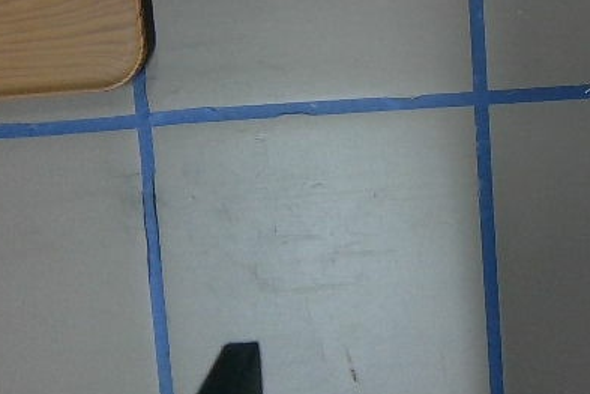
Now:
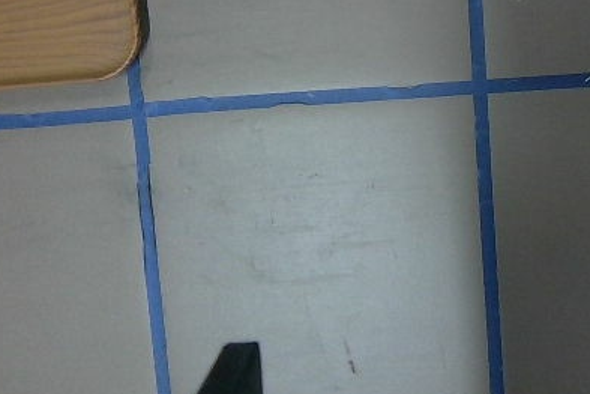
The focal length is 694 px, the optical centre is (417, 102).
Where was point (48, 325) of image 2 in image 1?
[53, 332]
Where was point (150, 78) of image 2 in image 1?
[156, 88]
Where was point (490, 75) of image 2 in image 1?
[491, 87]
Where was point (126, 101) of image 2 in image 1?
[132, 111]
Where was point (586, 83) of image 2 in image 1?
[585, 95]
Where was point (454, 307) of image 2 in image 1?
[454, 316]
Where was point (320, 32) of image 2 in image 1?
[323, 43]
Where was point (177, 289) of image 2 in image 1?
[181, 297]
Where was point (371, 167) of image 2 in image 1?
[373, 177]
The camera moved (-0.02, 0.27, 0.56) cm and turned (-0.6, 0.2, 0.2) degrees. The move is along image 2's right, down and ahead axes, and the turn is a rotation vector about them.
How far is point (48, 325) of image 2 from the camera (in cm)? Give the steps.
In image 1: (53, 332)
Lens distortion: small
Without the rotation = (53, 332) rotated by (0.6, -0.2, -0.2) degrees = (52, 326)
Shift in x = 52 − 48 = 4 px, too small to triangulate
Depth by eye ≈ 50.6 cm
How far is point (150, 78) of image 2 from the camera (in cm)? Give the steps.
In image 1: (156, 88)
Lens distortion: small
Without the rotation = (156, 88) rotated by (0.6, -0.2, -0.2) degrees = (153, 82)
Shift in y = 82 − 78 = 4 px, too small to triangulate
Depth by eye ≈ 49.0 cm
